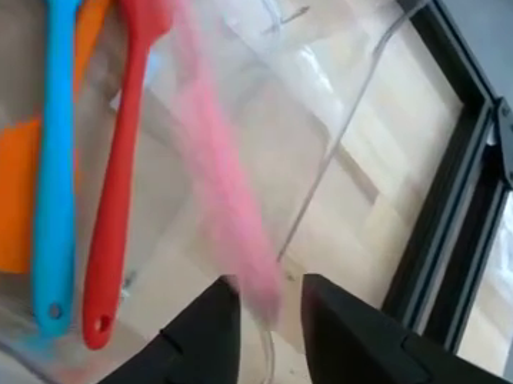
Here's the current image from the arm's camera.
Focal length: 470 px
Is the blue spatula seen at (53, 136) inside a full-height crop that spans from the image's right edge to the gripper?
No.
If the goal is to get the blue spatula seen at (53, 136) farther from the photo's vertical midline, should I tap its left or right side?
Right.
